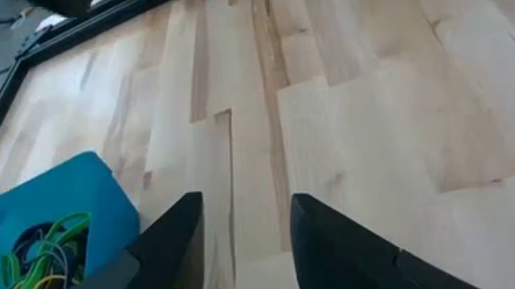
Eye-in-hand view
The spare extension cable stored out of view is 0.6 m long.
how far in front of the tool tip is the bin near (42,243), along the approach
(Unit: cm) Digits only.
19.3
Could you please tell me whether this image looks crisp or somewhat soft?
The image looks somewhat soft, with fine details a little blurred.
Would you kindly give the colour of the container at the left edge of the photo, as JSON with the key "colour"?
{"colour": "blue"}
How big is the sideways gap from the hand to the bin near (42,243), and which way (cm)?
left by 13.9
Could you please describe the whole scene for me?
The view looks down at a pale wooden surface made of joined strips, with two dark gripper fingers reaching in from the bottom. A container holding thin, cable-like strands sits at the left, and a dark frame-like edge runs across the upper left corner.
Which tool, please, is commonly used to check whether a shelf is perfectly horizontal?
A spirit level
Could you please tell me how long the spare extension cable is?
0.6 m
